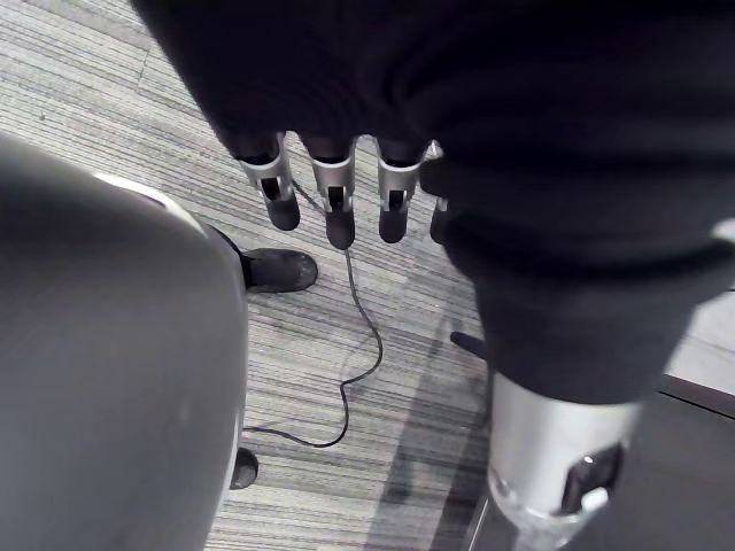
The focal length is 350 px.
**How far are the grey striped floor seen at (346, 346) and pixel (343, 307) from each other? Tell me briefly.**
Somewhere around 6.8 centimeters.

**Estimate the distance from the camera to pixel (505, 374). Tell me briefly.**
9.0 centimeters.

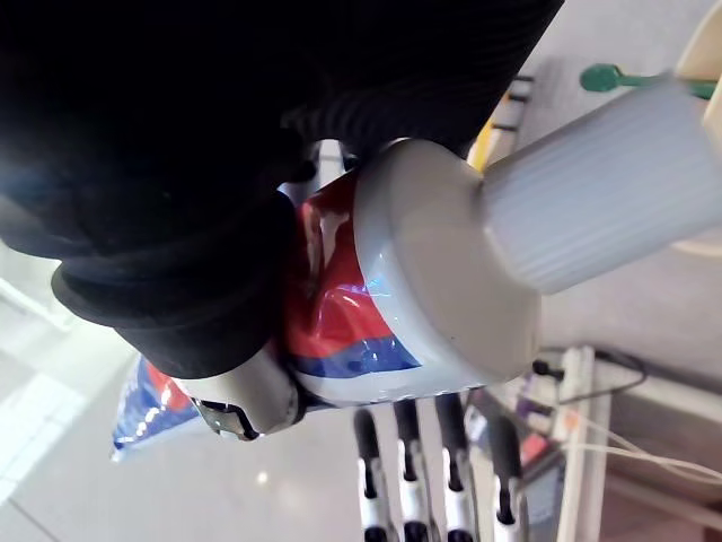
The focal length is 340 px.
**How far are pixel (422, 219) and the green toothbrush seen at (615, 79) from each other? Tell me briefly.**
Somewhere around 57.9 centimeters.

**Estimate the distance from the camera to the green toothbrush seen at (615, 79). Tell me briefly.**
45.6 centimeters.

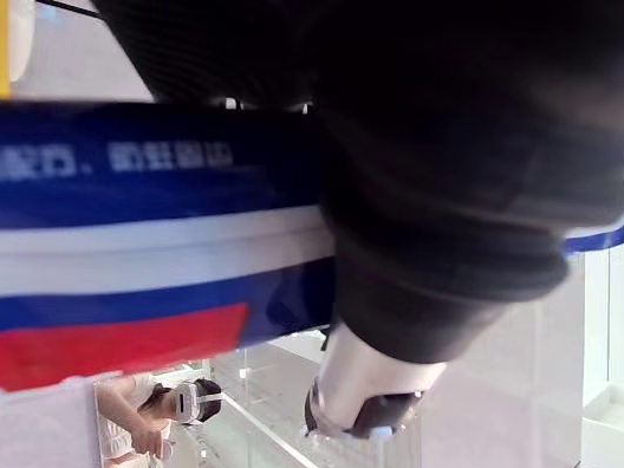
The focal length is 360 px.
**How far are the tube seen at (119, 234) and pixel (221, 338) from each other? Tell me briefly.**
Somewhere around 2.4 centimeters.

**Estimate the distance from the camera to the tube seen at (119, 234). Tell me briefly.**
5.4 centimeters.

